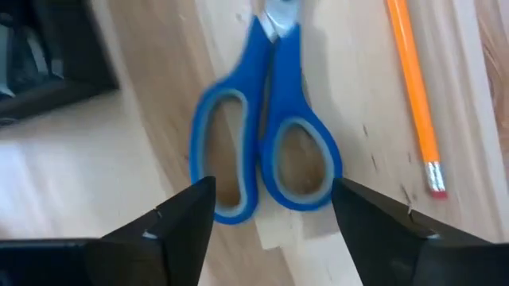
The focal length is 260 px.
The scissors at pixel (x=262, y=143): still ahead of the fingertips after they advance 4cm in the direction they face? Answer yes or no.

No

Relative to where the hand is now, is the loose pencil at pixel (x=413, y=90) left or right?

right

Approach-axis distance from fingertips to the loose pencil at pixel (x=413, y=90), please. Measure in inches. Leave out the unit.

1.2

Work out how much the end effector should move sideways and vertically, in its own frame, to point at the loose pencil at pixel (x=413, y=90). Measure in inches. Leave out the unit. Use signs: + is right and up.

[2.6, 1.5]

